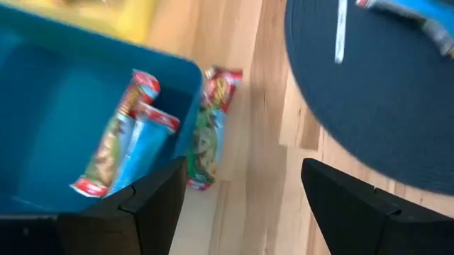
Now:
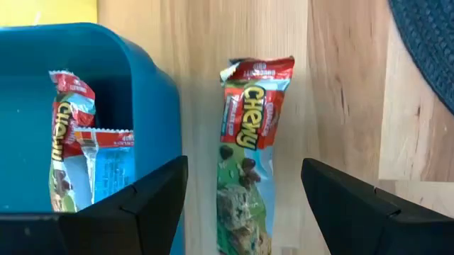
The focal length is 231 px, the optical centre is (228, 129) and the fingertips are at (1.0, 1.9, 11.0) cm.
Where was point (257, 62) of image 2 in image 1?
[226, 71]
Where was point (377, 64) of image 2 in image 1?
[282, 85]
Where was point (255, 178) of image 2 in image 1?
[215, 125]
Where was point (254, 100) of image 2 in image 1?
[221, 86]
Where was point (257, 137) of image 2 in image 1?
[220, 104]
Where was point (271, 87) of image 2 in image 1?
[229, 80]
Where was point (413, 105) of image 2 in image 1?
[297, 108]
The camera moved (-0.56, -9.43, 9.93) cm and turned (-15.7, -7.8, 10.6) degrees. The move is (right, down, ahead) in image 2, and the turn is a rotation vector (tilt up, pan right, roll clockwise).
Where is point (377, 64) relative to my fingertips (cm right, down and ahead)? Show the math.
Match in image 1: (282, 85)
Lens distortion: small
Without the rotation = (282, 85) rotated by (15.7, 7.8, -10.6) degrees = (307, -4)
Shift in x = 307 - 377 = -70 px
Pixels from centre = 307 - 228 = 79 px
Depth = (focal length * move right - pixels from centre * move ahead) / shift = (231 * (-0.56) - 79 * 9.93) / (-70) = (-129.36 - 784.47) / (-70) = -913.83 / (-70) = 13.1 cm
Right of the camera = (x - centre x) * depth / focal length = (377 - 228) * 13.1 / 231 = 8.4 cm
Down from the camera = (y - centre y) * depth / focal length = (64 - 129) * 13.1 / 231 = -3.7 cm
Offset = (right, down, depth) - fingertips = (8.4, -3.7, 13.1) - (1.0, 1.9, 11.0) = (7.4, -5.6, 2.1) cm
Is that point where the fingertips would close? no
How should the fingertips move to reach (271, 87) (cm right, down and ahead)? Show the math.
Match in image 1: (229, 80)
Lens distortion: small
Without the rotation = (229, 80) rotated by (15.7, 7.8, -10.6) degrees = (246, 5)
Shift in y = 5 - 87 = -82 px
Pixels from centre = 5 - 129 = -124 px
Depth = (focal length * move down - pixels from centre * move ahead) / shift = (231 * (-9.43) - (-124) * 9.93) / (-82) = (-2178.33 - (-1231.32)) / (-82) = -947.01 / (-82) = 11.5 cm
Right of the camera = (x - centre x) * depth / focal length = (271 - 228) * 11.5 / 231 = 2.1 cm
Down from the camera = (y - centre y) * depth / focal length = (87 - 129) * 11.5 / 231 = -2.1 cm
Offset = (right, down, depth) - fingertips = (2.1, -2.1, 11.5) - (1.0, 1.9, 11.0) = (1.1, -4.0, 0.5) cm
Is that point where the fingertips would close? no
